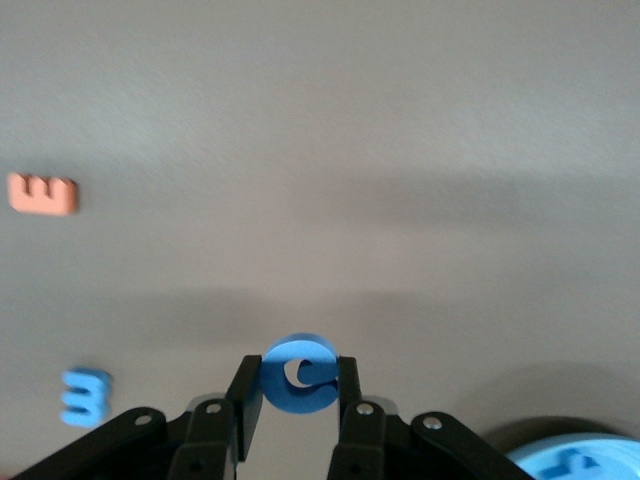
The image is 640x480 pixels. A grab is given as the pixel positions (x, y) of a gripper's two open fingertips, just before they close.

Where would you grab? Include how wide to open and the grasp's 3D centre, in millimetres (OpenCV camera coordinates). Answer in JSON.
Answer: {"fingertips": [[43, 155], [48, 229]], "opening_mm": 43, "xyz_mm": [-161, -30, 223]}

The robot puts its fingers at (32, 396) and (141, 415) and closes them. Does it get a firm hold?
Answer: Yes

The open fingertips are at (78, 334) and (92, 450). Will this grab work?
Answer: Yes

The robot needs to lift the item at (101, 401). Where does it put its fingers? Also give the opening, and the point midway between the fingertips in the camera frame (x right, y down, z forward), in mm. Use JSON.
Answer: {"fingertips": [[83, 442], [93, 345]], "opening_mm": 71, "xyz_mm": [-152, 98, 249]}

